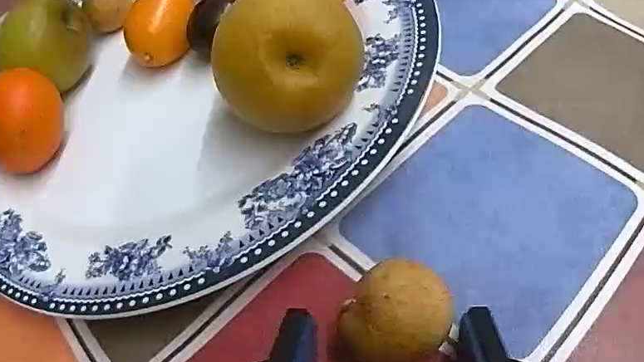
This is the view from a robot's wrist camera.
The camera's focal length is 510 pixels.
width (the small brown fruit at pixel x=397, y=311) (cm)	3
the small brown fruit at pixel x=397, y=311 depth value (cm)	11
